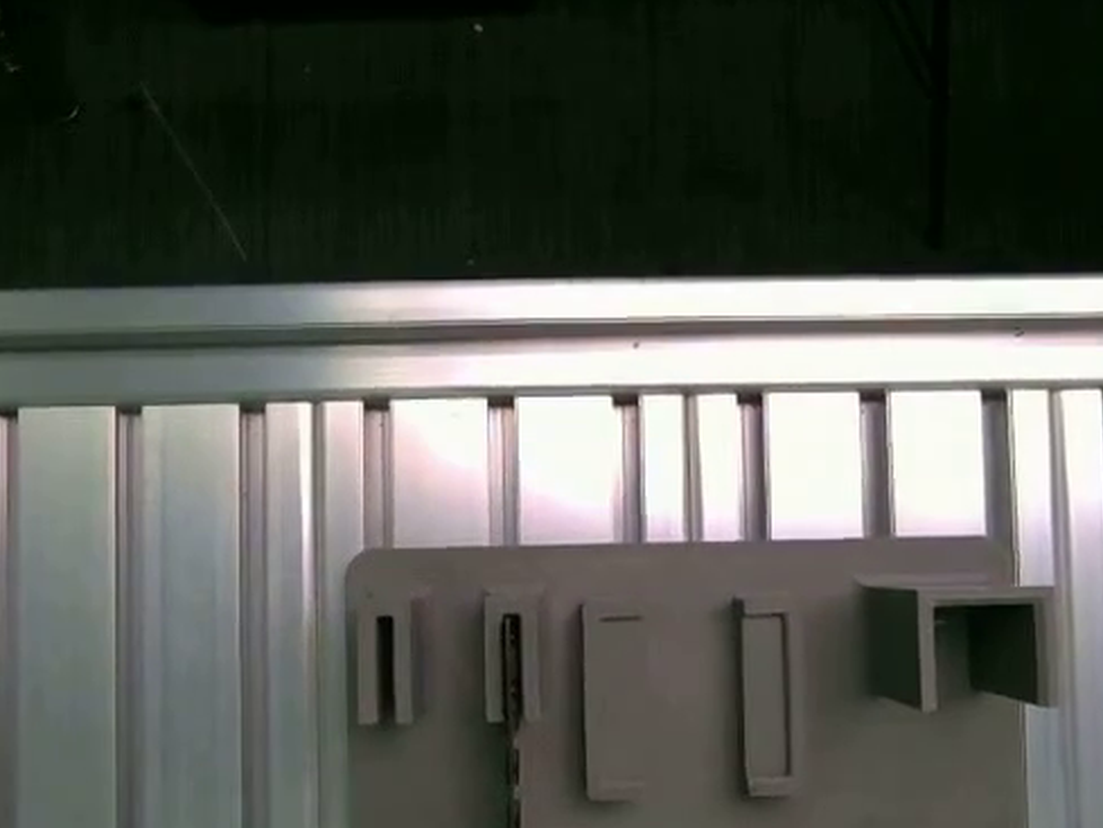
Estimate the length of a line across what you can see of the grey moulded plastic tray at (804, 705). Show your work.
Physical size ≈ 20.8 cm
Edges: (356, 805), (1026, 792)
Size in the image = √((1026 − 356)² + (805 − 792)²) = 670 px
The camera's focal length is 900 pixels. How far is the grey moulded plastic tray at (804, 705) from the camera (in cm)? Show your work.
Distance from the camera = focal length × physical size / size in the image = 900 × 20.8 / 670 = 27.9 cm
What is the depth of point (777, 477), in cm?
28.4
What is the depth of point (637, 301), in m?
0.284
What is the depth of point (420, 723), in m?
0.273
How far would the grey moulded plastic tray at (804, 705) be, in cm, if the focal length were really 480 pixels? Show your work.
Distance from the camera = focal length × physical size / size in the image = 480 × 20.8 / 670 = 14.9 cm
